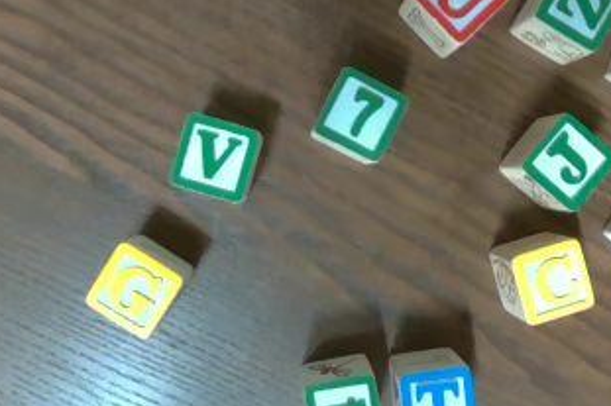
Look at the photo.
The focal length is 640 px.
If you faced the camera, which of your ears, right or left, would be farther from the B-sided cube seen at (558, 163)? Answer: right
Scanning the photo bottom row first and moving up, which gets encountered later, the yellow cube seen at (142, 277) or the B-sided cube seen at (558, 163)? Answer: the B-sided cube
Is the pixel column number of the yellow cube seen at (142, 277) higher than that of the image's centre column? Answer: no
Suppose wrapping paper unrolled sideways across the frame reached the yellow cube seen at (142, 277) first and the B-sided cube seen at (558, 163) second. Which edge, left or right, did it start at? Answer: left
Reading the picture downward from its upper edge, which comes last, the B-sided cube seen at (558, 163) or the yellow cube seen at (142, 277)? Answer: the yellow cube
